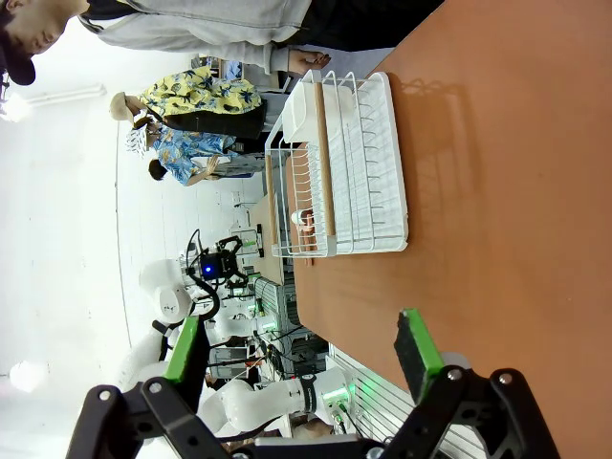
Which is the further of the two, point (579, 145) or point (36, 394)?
point (36, 394)

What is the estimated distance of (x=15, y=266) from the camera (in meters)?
3.018

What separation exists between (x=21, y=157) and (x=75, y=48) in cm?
147.8

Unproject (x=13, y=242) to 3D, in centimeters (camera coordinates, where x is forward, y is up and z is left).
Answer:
(302.7, -7.2, 344.6)

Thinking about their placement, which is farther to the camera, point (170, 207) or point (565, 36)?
point (170, 207)

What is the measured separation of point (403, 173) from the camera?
579 millimetres

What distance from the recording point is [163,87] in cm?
152.1

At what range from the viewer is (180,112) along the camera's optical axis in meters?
1.635

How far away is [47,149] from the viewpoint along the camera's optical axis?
3241 millimetres

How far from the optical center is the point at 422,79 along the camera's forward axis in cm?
49.0

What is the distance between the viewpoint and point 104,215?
3.480 meters

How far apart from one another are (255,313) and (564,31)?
285.4 cm

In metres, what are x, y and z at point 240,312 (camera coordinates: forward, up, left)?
(3.109, -0.701, 0.611)

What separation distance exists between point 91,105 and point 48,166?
91.2cm

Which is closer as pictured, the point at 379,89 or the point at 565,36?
the point at 565,36

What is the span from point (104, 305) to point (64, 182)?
1.516m

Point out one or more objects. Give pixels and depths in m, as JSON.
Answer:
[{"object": "rack", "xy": [354, 163], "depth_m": 0.758}]

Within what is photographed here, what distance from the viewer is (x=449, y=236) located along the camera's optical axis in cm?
46.8
